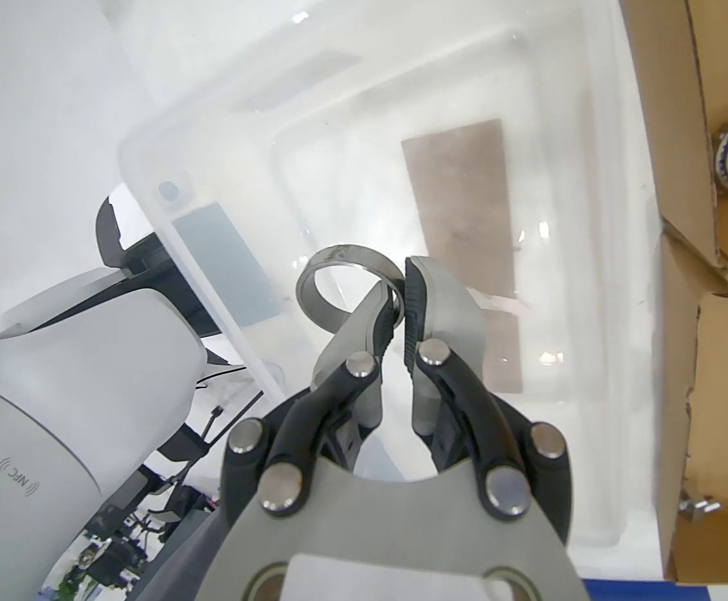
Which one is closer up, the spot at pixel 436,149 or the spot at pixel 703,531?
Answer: spot at pixel 436,149
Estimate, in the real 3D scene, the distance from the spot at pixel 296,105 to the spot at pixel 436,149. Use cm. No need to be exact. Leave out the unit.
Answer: 10
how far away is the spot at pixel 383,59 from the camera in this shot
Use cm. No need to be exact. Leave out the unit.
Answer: 15
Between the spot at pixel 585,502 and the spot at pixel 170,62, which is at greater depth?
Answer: spot at pixel 585,502
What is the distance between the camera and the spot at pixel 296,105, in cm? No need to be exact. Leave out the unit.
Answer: 18
